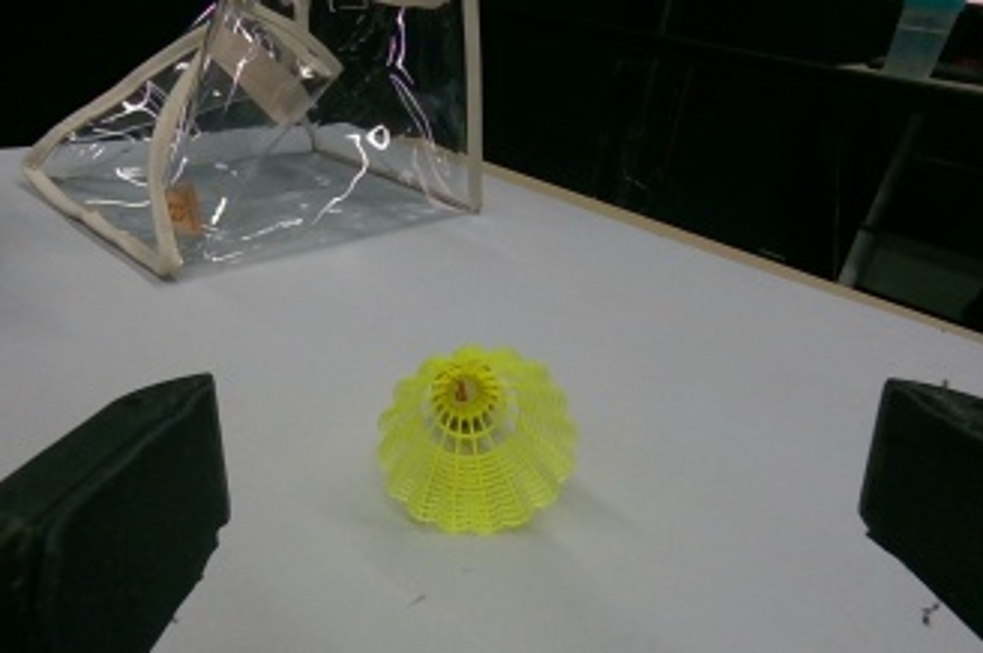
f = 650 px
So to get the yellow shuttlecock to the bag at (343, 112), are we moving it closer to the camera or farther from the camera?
farther
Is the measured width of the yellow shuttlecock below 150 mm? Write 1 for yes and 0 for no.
1
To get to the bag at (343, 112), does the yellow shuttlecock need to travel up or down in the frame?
up
